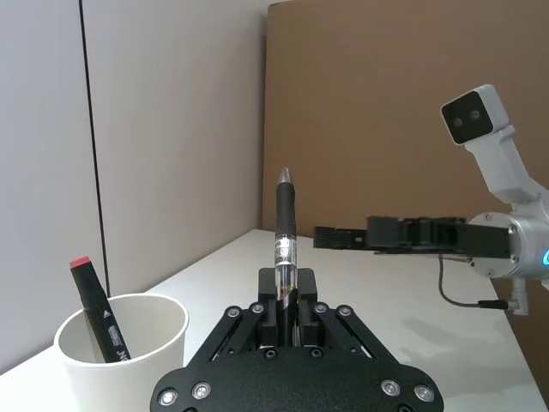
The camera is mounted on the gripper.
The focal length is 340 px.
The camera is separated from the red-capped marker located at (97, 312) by 252 mm.
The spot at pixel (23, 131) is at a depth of 339 mm.
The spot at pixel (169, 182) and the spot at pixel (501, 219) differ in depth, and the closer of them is the spot at pixel (501, 219).
